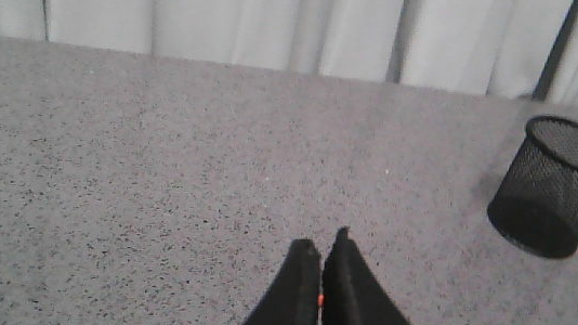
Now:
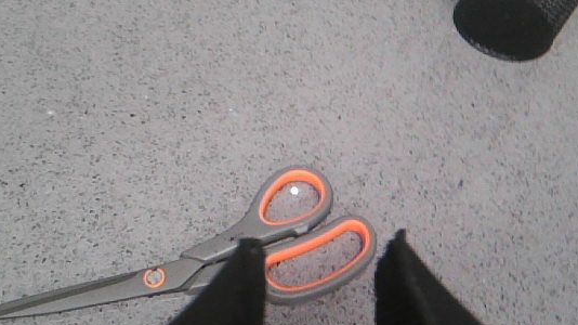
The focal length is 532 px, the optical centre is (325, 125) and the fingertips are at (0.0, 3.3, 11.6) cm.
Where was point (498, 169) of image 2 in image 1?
out of view
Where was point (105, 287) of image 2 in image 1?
out of view
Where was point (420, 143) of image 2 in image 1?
[448, 302]
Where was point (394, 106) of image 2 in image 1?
[428, 267]
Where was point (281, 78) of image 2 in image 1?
[333, 222]
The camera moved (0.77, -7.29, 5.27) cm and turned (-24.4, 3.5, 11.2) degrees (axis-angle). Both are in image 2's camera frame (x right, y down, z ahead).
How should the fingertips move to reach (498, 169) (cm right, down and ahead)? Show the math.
In image 1: out of view, so can't triangulate
Depth ≈ 35.3 cm
Right of the camera = (x - centre x) * depth / focal length = (498 - 325) * 35.3 / 532 = 11.5 cm
Down from the camera = (y - centre y) * depth / focal length = (169 - 125) * 35.3 / 532 = 2.9 cm
From the fingertips = (right, down, depth) - fingertips = (11.5, 2.9, 35.3) - (0.0, 3.3, 11.6) = (11.5, -0.4, 23.7) cm
Between the fingers? no
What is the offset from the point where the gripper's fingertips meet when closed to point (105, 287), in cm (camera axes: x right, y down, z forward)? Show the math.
In image 1: out of view, so can't triangulate
Depth ≈ 27.2 cm
Right of the camera ≈ -11.1 cm
Down from the camera ≈ 8.2 cm
From the fingertips = (right, down, depth) - fingertips = (-11.1, 8.2, 27.2) - (0.0, 3.3, 11.6) = (-11.1, 4.9, 15.6) cm
Between the fingers? no
